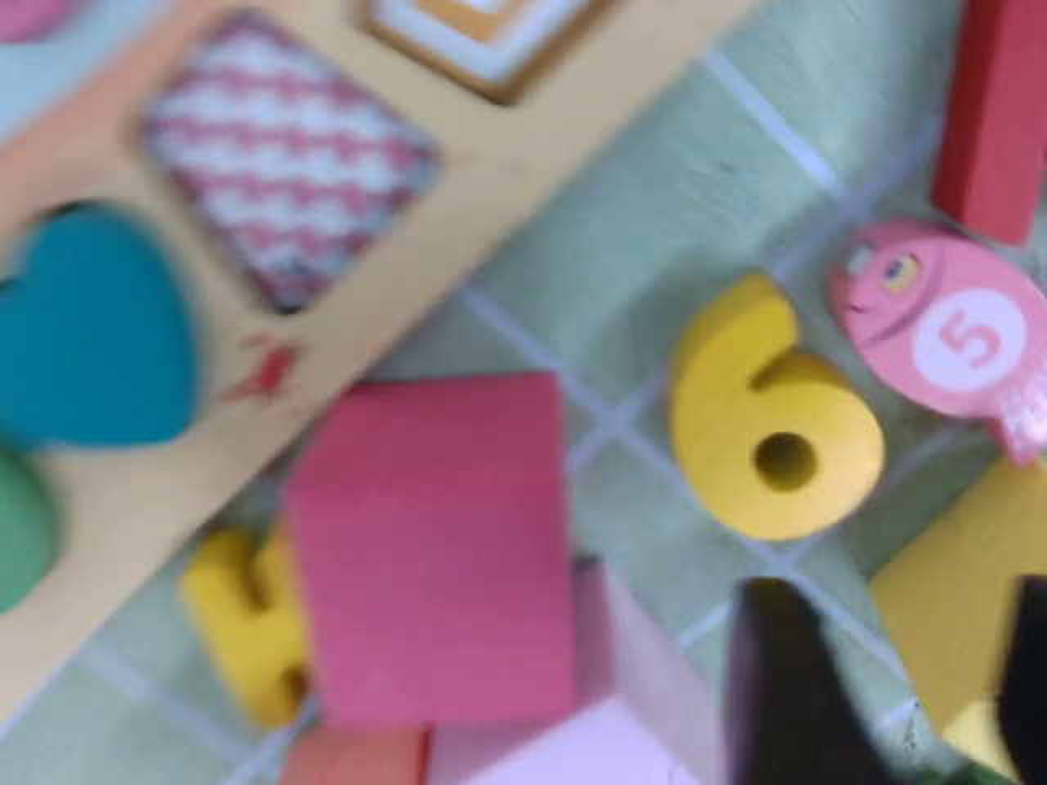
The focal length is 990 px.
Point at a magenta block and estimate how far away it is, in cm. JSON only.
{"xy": [434, 548], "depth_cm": 12.7}
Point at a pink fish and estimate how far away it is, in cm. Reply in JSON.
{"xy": [959, 337], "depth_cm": 13.2}
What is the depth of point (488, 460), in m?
0.13
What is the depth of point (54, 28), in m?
0.13
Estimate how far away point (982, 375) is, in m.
0.14
